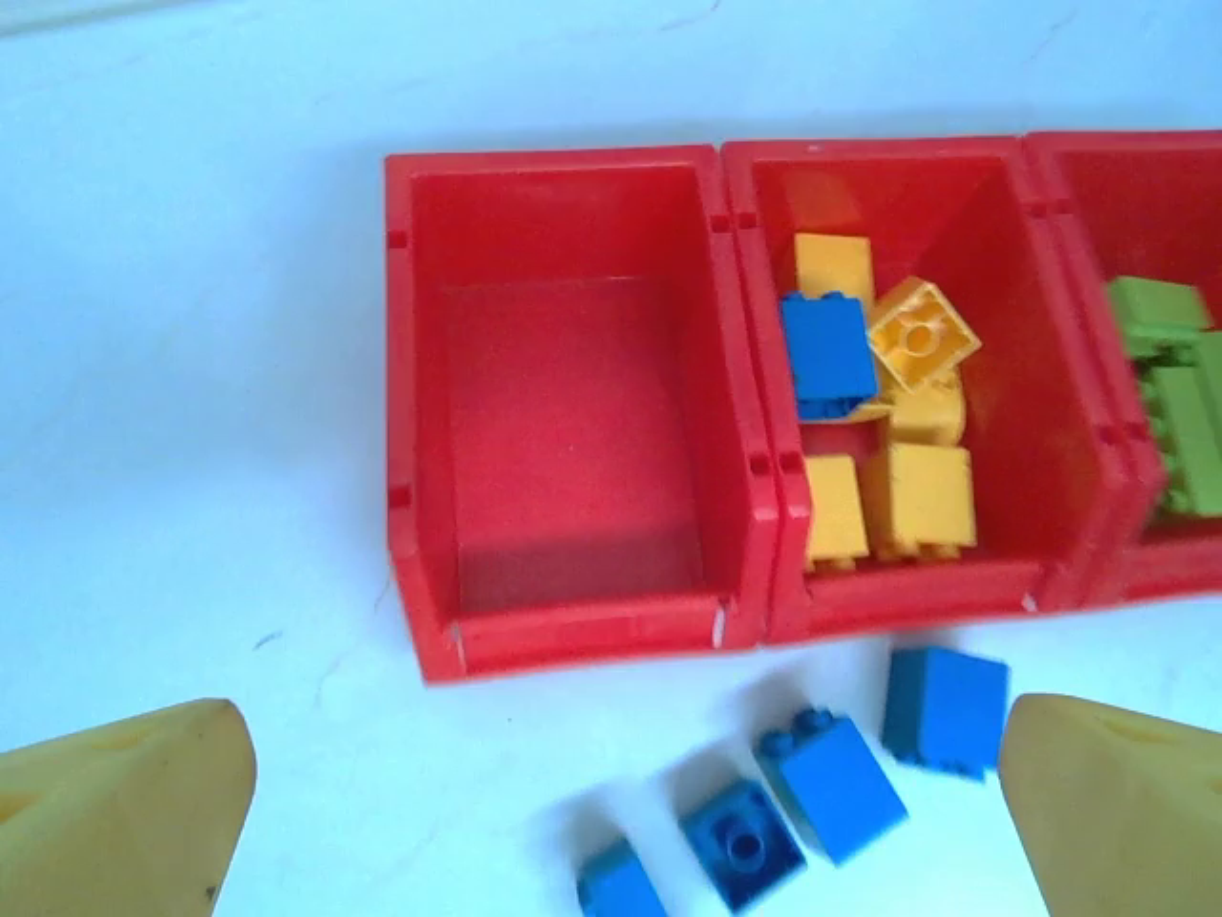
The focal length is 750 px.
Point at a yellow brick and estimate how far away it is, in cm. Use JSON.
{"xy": [833, 262], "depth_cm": 31.3}
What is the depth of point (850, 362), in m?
0.273
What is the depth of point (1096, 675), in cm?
30.8
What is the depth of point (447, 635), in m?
0.249
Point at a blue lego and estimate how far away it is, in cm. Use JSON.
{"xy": [825, 774], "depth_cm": 25.9}
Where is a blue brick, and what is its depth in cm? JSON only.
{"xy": [948, 698], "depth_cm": 27.0}
